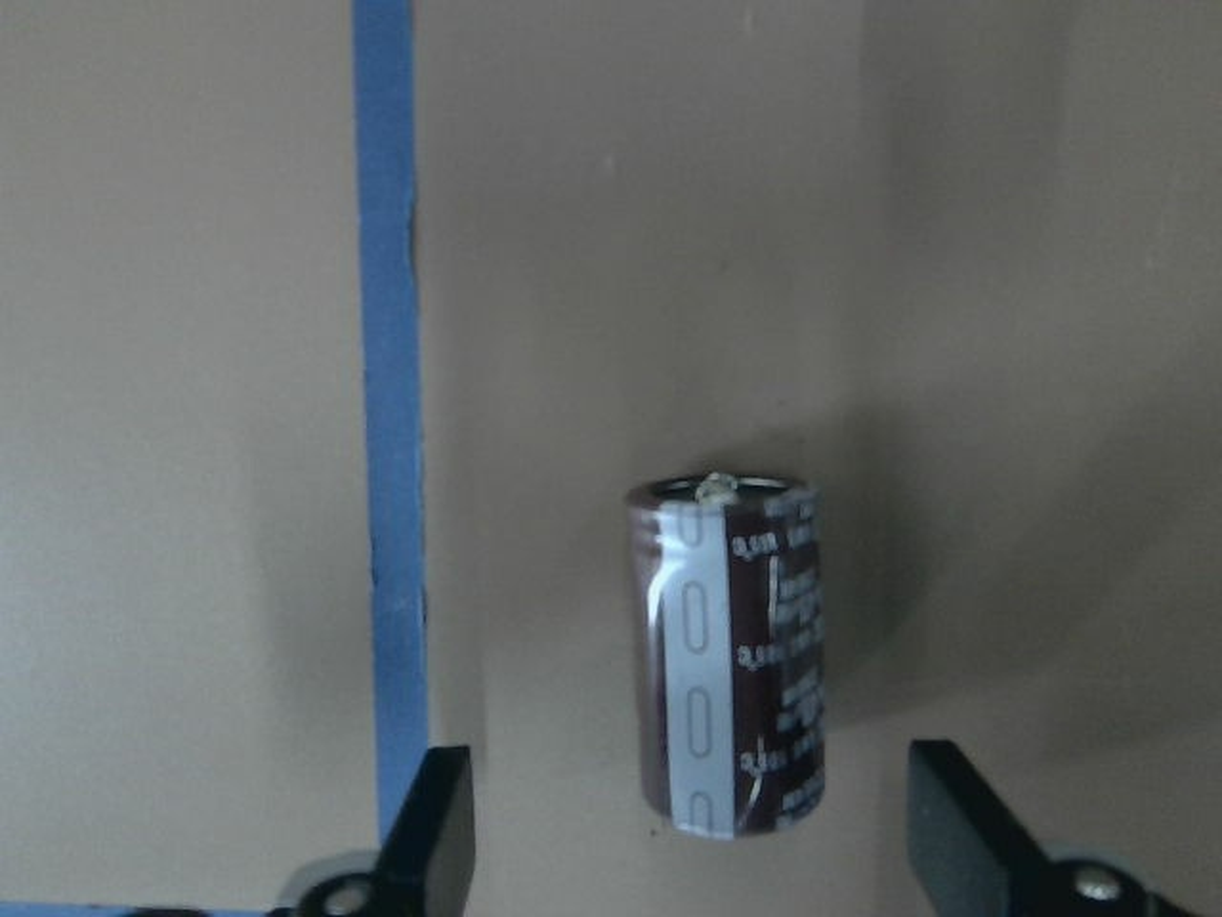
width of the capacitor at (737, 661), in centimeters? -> Approx. 2.9 centimeters.
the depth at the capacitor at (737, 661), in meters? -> Approx. 0.128 meters.
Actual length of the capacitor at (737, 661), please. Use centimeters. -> Approx. 5.6 centimeters.
